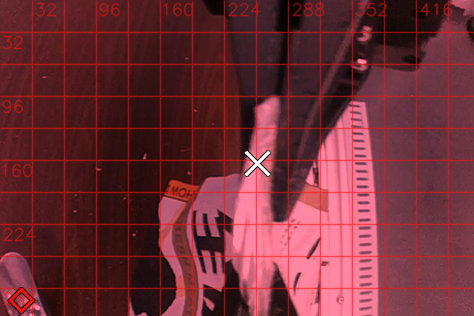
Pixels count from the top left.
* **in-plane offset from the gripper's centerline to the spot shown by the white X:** Right by 0 cm / up by 4 cm
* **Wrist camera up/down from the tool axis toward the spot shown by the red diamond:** Down
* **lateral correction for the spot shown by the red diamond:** Left
